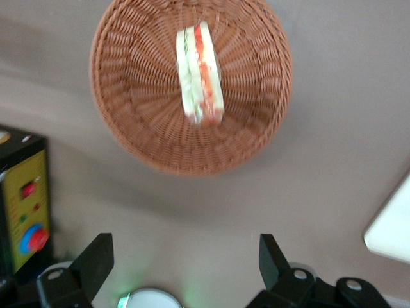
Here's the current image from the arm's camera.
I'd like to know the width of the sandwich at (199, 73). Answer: About 5.3 cm, judging by the image.
